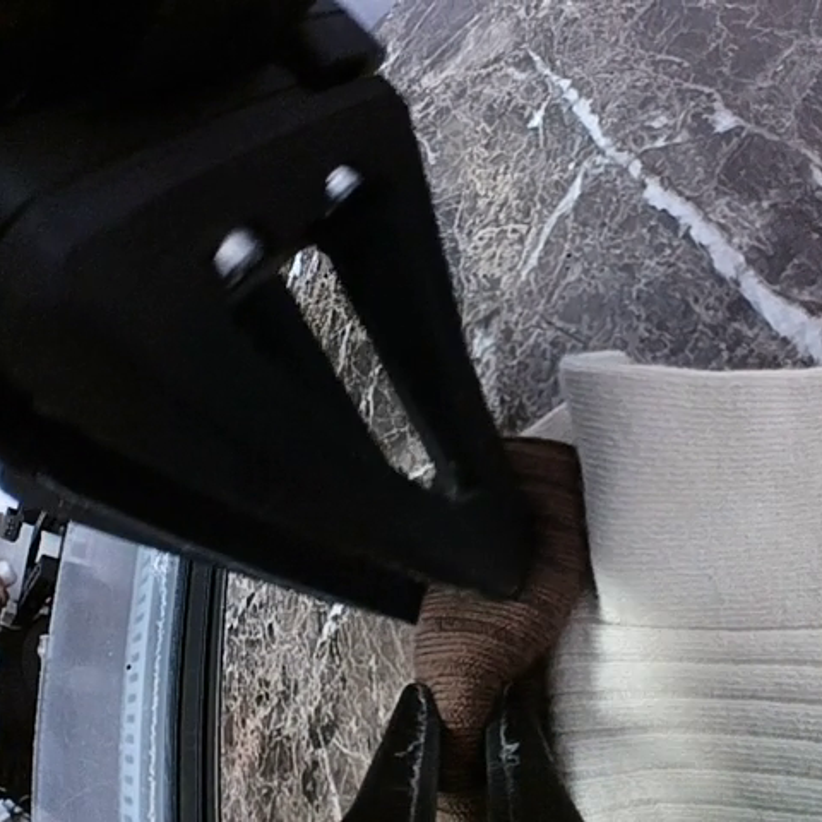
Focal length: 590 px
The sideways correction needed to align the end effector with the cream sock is 4.9 cm right.
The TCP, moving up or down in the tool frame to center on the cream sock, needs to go 2.6 cm up.
